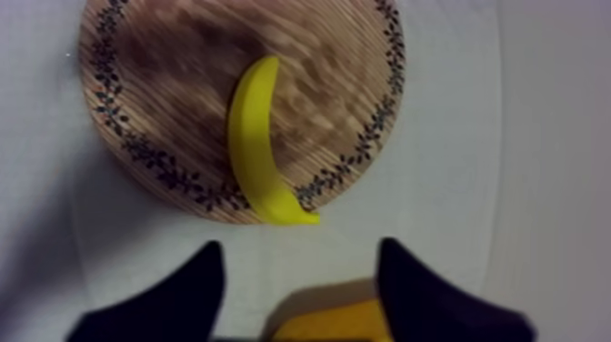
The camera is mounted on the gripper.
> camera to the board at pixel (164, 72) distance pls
25.0 cm
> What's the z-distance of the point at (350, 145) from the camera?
33.2 cm
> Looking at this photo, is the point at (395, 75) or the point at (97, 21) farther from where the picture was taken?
The point at (395, 75)
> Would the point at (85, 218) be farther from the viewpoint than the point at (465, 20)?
No
